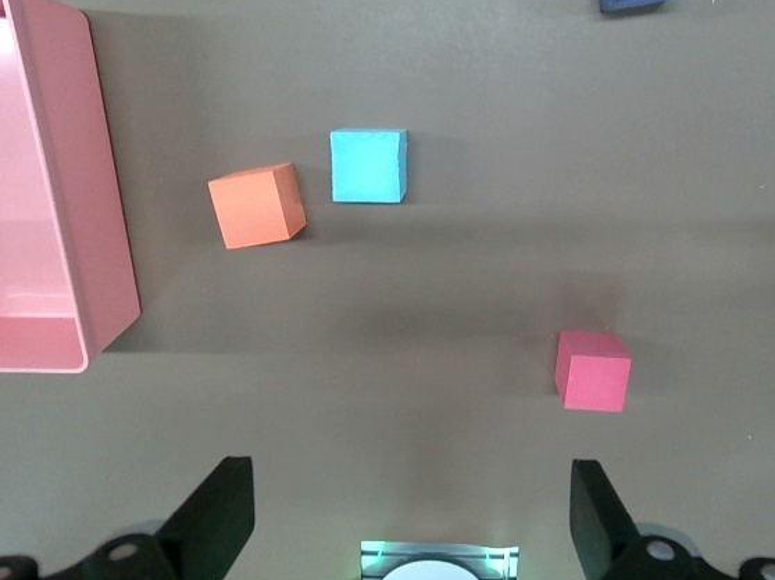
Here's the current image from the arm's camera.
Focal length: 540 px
(1) Would the claim 'the pink cube near column 593, row 360 sits to the left of the block near column 257, row 203 from the camera's view' be accurate?
Solution: No
(2) If pixels are streamed from the bottom row upward, does the pink cube near column 593, row 360 arrive before the block near column 257, row 203?
Solution: Yes
(3) If the pink cube near column 593, row 360 is pushed straight away from the block near column 257, row 203, which way does the pink cube near column 593, row 360 slide in the image, right or left?
Solution: Right
